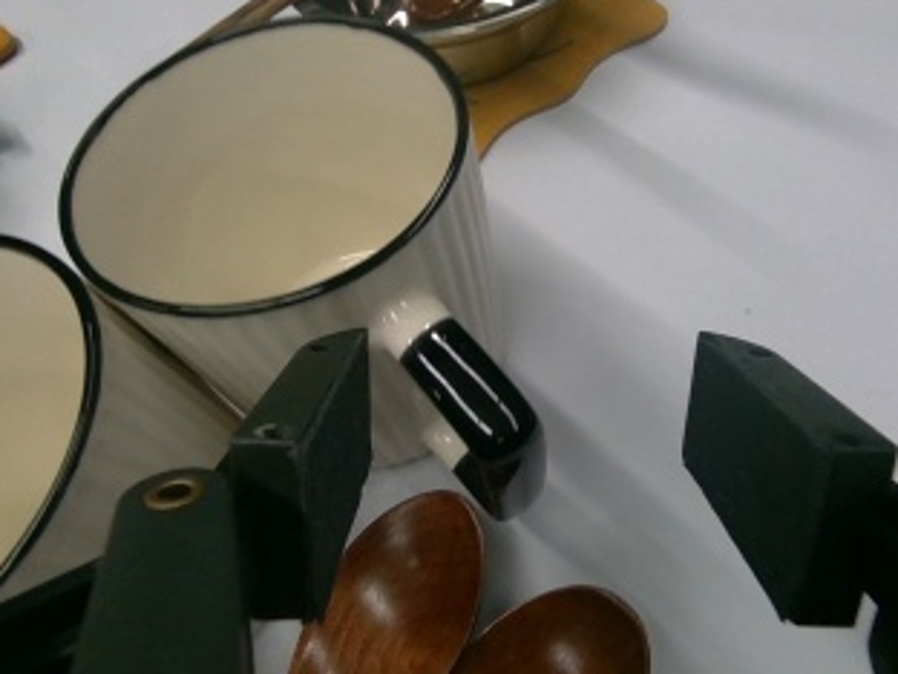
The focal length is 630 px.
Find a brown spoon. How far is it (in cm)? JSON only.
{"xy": [574, 632], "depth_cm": 15.1}
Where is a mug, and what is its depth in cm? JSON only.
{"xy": [271, 205], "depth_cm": 18.7}
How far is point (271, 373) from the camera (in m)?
0.126
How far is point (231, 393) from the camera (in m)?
0.141
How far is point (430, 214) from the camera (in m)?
0.115
